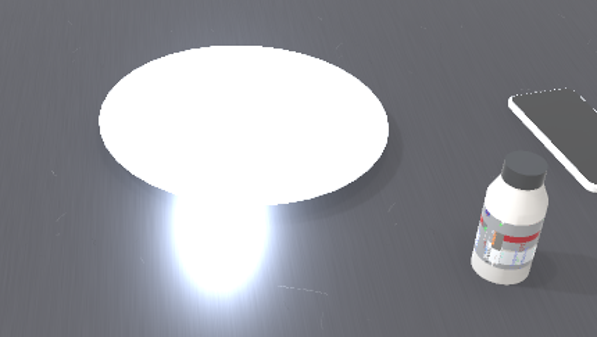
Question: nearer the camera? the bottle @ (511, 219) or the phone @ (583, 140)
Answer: the bottle

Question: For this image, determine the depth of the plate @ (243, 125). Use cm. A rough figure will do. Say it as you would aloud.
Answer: ninety centimetres

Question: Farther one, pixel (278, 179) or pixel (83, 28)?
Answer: pixel (83, 28)

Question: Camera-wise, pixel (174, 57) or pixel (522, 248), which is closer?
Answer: pixel (522, 248)

